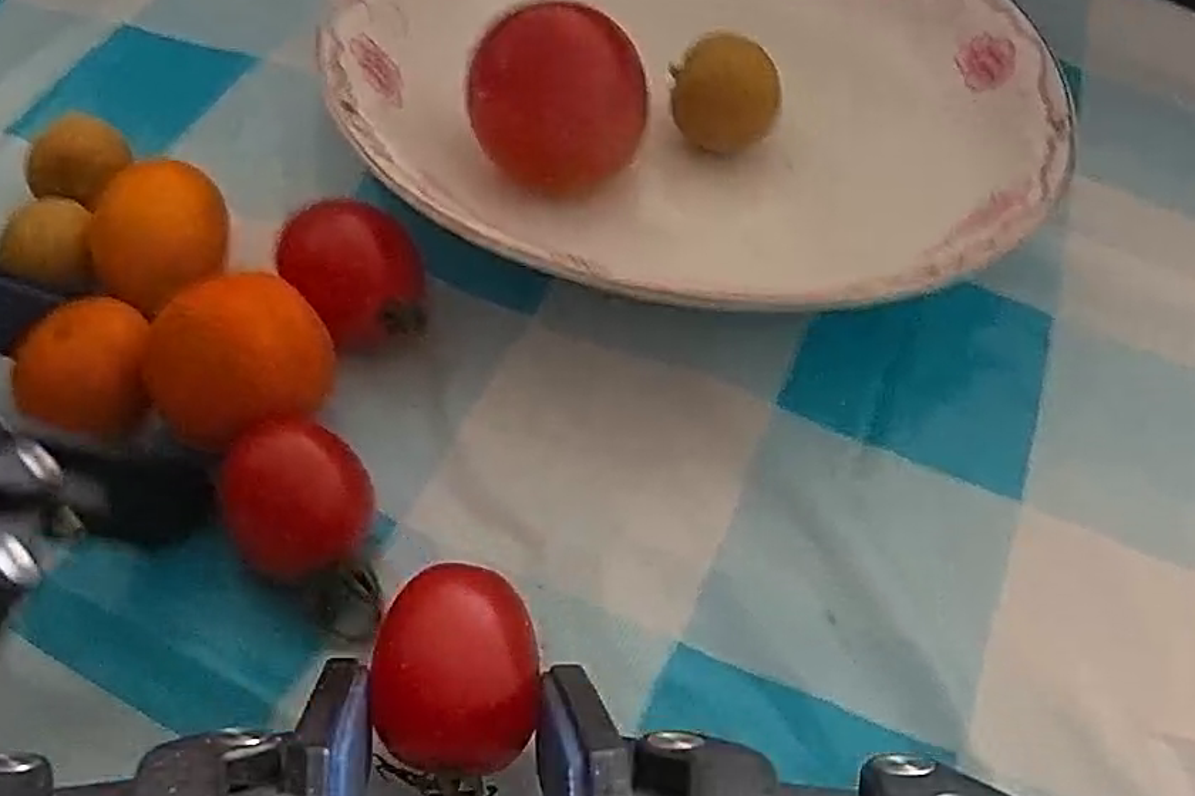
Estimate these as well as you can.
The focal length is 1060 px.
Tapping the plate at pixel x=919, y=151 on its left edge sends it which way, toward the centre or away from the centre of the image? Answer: Away from the centre
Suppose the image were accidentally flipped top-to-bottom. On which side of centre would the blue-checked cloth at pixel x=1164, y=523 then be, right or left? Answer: Right
